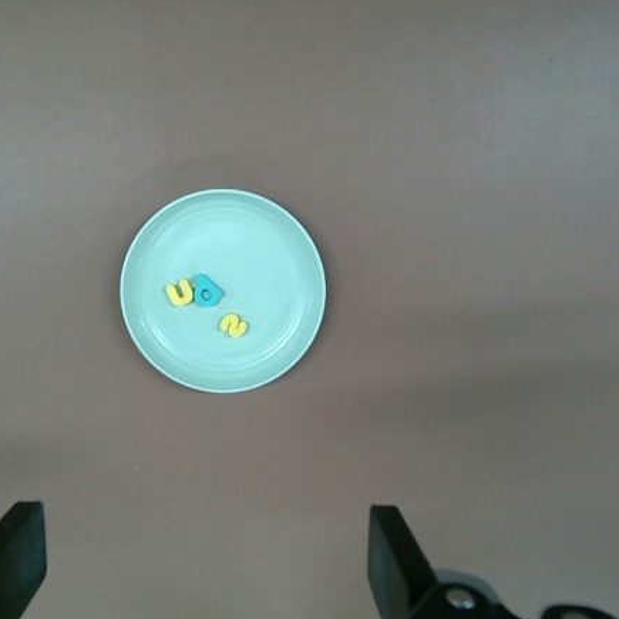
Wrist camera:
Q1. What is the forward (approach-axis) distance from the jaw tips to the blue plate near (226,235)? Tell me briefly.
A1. Roughly 15.3 inches.

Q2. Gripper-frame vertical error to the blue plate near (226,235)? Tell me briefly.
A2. It's 3.7 inches up in the gripper's frame.

